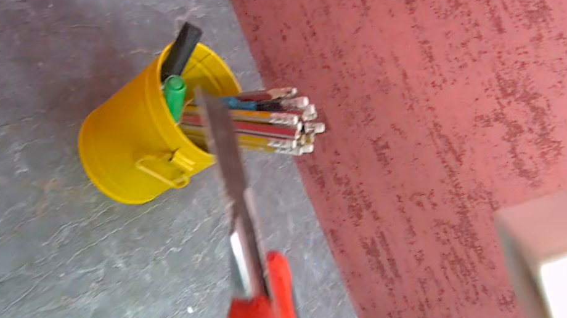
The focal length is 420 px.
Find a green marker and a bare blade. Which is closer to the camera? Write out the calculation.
Green marker: pixel (172, 89), depth ≈ 28.1 cm
Bare blade: pixel (250, 245), depth ≈ 10.4 cm
Depths: 10.4 < 28.1
Closer to the camera: bare blade
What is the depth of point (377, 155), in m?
0.613
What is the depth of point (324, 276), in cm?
57.8
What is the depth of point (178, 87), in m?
0.282
